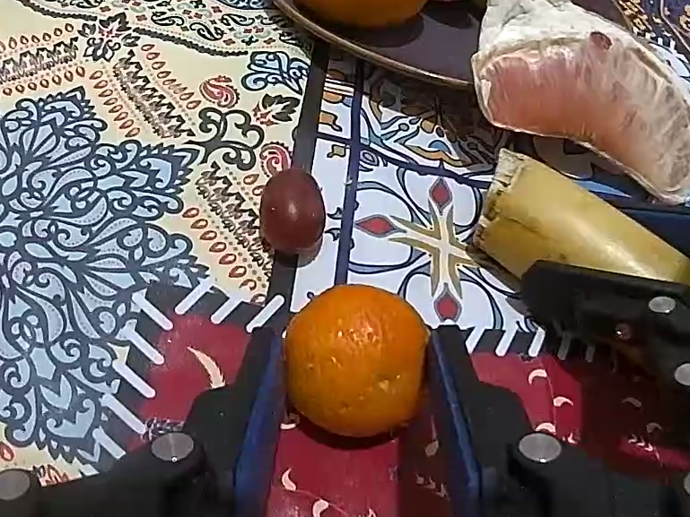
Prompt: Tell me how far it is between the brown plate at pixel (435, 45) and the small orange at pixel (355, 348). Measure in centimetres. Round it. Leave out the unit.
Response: 17

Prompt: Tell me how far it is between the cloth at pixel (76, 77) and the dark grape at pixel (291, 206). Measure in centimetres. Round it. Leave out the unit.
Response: 11

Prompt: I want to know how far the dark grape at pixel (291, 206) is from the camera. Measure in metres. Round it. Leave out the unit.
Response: 0.16

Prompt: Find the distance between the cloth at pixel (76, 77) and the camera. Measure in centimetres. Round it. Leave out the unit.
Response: 19

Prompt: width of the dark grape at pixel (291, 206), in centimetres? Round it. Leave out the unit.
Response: 2

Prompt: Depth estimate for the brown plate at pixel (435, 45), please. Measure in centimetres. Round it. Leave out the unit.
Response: 24

